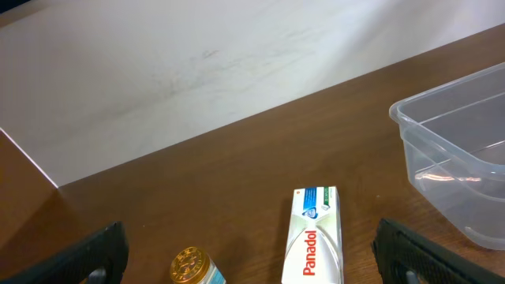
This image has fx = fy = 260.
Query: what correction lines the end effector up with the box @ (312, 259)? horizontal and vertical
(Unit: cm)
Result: right by 5.6; down by 12.7
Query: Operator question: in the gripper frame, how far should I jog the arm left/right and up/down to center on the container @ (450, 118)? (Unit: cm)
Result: right by 21.9; down by 2.7
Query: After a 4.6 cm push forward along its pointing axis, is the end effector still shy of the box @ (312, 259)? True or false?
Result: True
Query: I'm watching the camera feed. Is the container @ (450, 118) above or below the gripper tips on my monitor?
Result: Above
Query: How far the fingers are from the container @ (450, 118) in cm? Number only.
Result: 29.3
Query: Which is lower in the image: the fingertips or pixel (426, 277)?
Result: Pixel (426, 277)
